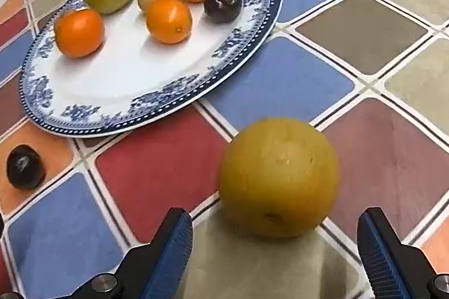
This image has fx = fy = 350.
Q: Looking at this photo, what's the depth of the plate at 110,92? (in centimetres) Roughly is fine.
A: 21 centimetres
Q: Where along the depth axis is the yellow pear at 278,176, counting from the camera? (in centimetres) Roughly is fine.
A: 12 centimetres
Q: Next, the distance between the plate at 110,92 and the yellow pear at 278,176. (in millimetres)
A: 145 millimetres
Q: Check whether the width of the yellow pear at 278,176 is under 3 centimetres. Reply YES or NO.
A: NO
